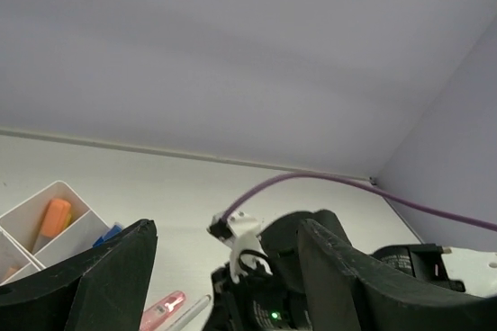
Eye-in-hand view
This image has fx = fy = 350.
(1) Numbering the items starting from the image's left edge, which gets number 1, the highlighter seen at [58, 215] or the pink marker seen at [163, 309]?
Solution: the highlighter
(2) Pick the item nearer the photo's right edge: the pink marker seen at [163, 309] or the highlighter seen at [58, 215]?
Solution: the pink marker
